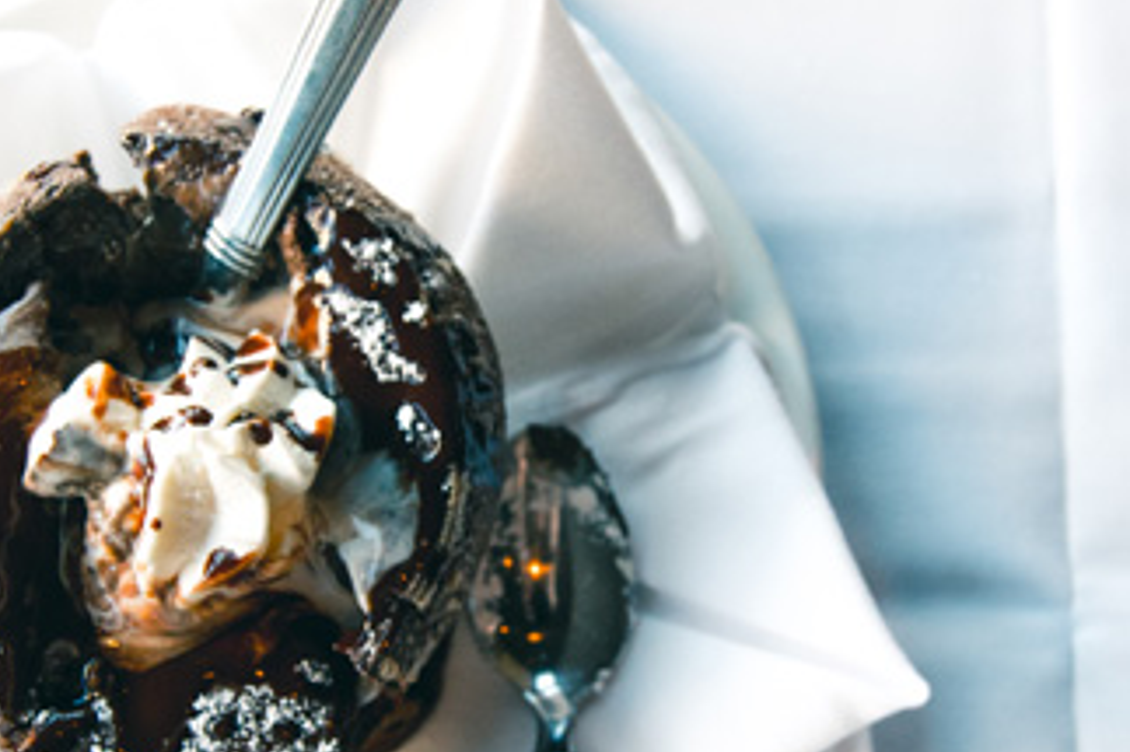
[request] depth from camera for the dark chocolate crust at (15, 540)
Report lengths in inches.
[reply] The estimated depth of the dark chocolate crust at (15, 540) from the camera is 18.8 inches.
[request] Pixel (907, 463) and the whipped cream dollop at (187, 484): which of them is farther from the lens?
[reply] Of the two, pixel (907, 463) and the whipped cream dollop at (187, 484), the farther is pixel (907, 463).
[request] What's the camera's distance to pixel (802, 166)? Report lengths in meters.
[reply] The estimated depth of pixel (802, 166) from the camera is 0.589 meters.
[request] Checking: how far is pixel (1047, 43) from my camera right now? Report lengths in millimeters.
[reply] The estimated depth of pixel (1047, 43) from the camera is 594 millimeters.
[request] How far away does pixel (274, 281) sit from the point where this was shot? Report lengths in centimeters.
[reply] Pixel (274, 281) appears at a camera distance of 50.0 centimeters.
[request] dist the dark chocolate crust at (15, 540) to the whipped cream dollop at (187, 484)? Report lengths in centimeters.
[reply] Taking depth into account, the dark chocolate crust at (15, 540) and the whipped cream dollop at (187, 484) are 3.7 centimeters apart.
